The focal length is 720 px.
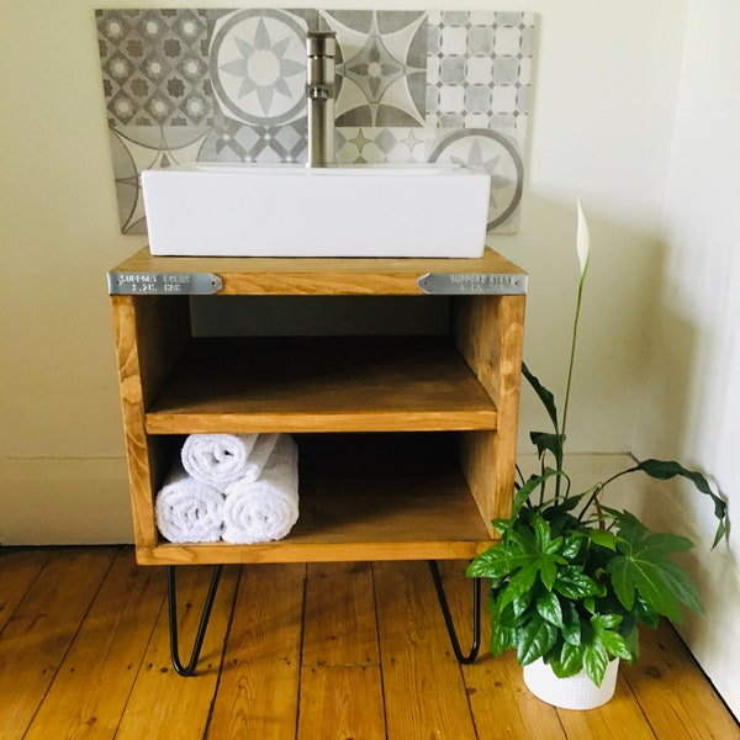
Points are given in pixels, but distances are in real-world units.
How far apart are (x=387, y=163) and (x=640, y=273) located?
601 millimetres

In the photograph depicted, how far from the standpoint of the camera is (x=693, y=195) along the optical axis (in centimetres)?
138

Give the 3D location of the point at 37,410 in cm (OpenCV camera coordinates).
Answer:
(-75, 9, 160)

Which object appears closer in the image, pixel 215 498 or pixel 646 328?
pixel 215 498

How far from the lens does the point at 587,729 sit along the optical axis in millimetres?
1182

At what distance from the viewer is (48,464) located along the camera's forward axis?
163cm

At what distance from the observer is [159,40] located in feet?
4.50

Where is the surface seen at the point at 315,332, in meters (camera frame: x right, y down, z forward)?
(-0.12, -0.08, 1.58)

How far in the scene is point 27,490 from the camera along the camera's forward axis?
165 centimetres

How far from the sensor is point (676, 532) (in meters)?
1.42

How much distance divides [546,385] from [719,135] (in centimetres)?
62

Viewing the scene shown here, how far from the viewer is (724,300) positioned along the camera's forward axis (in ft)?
4.15

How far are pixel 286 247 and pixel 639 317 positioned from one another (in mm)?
870

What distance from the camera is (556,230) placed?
4.99ft

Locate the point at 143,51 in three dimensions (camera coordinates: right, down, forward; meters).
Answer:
(-0.44, -0.61, 1.38)

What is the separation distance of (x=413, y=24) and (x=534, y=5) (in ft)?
0.78

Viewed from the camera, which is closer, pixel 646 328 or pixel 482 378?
pixel 482 378

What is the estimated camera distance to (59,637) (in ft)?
4.55

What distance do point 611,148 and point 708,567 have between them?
84 centimetres

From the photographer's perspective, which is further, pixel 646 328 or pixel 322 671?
pixel 646 328

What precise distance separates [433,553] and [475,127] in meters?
0.84
